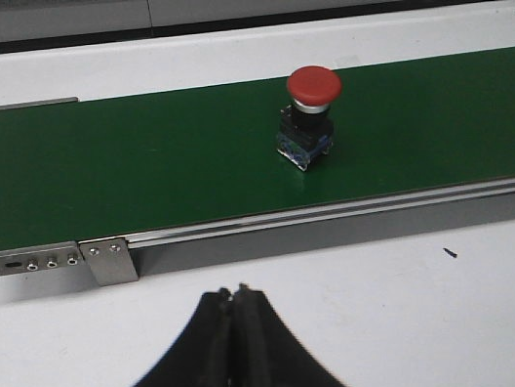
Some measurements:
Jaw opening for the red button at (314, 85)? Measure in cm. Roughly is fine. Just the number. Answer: 4
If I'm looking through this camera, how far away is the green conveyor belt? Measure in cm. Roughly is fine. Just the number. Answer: 40
